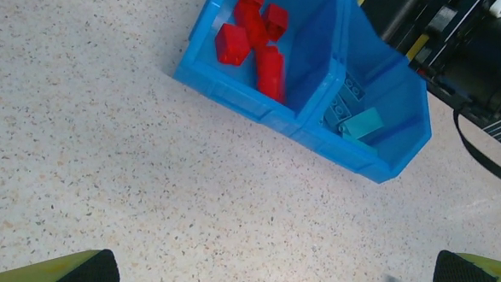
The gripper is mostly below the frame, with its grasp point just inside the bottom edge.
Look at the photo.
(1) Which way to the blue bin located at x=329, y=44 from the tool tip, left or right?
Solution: Right, judging by the image.
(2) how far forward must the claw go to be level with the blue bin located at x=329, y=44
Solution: Approx. 34.0 cm.
